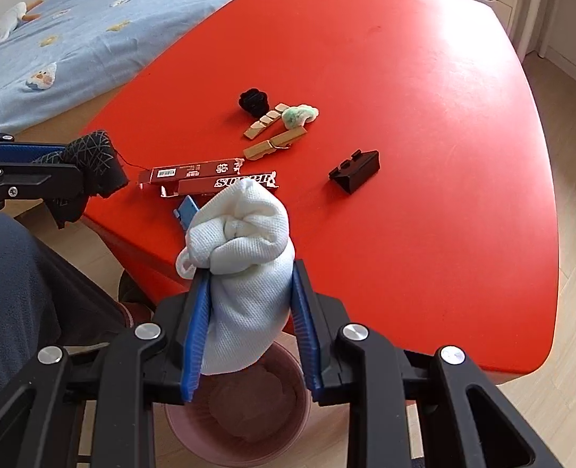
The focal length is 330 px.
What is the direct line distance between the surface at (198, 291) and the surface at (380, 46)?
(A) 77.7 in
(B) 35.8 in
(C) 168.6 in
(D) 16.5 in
D
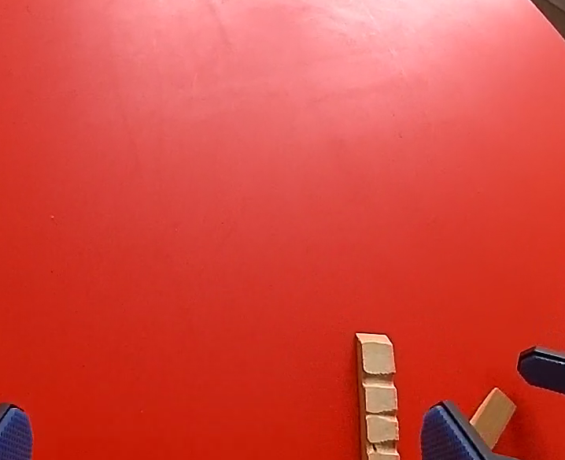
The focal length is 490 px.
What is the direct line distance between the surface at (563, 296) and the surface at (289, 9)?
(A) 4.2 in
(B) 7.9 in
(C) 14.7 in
B
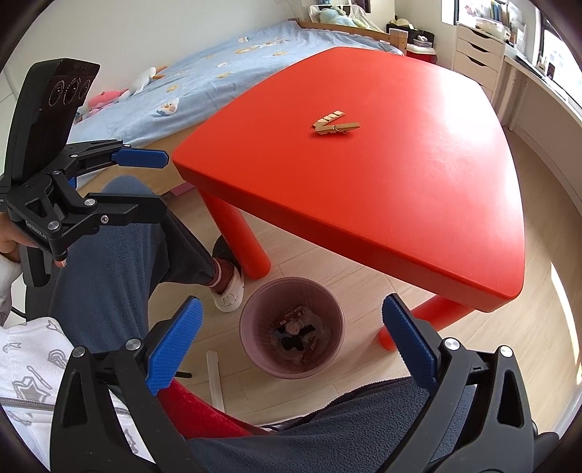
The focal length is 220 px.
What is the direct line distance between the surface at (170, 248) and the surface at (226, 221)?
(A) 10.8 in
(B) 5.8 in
B
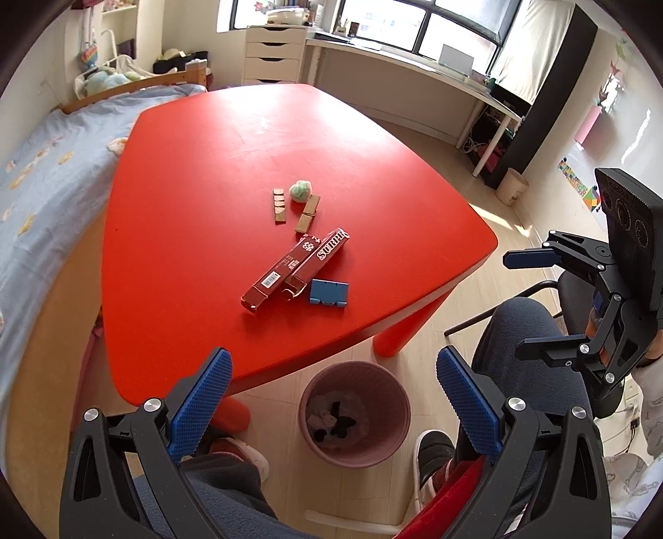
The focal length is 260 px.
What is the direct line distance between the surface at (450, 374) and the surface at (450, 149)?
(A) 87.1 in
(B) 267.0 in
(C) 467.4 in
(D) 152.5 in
A
